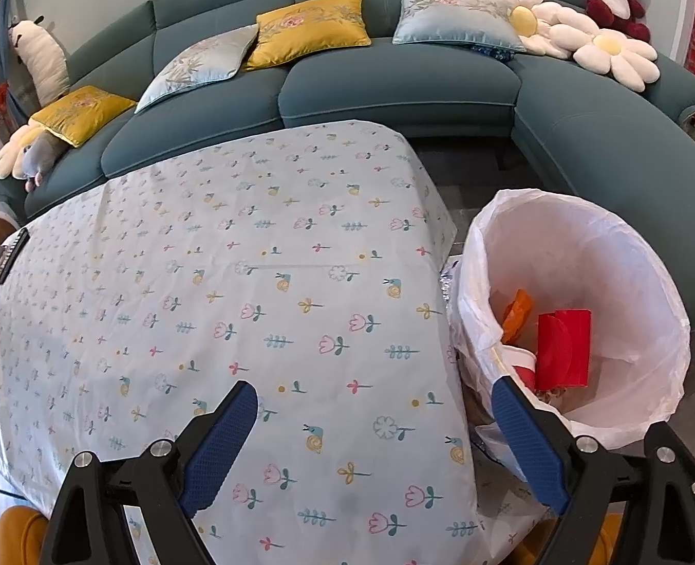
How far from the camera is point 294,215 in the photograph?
1.083ft

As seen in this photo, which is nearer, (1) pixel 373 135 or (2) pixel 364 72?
(1) pixel 373 135

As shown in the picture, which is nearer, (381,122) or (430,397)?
(430,397)

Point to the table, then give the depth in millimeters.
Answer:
(217, 276), 297 millimeters

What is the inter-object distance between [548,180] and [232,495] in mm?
880

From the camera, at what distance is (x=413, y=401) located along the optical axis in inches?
8.03

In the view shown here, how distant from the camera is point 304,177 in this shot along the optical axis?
1.210ft

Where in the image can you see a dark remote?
[9,263]

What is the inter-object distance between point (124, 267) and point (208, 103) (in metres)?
0.706

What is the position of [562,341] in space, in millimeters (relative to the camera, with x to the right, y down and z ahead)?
(239, 65, 290)

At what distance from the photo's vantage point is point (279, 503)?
0.570 feet

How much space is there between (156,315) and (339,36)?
97.6 centimetres

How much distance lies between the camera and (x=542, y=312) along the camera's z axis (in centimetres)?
37.1

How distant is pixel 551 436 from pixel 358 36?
1106 mm

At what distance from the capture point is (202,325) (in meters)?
0.266

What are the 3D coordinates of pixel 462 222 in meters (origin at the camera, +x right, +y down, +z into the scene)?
(0.342, -0.182, 0.891)

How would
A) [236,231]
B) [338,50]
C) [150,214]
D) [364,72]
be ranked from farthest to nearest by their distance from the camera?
[338,50] > [364,72] > [150,214] > [236,231]

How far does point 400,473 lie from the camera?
0.582 feet

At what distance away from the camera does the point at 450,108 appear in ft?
2.533
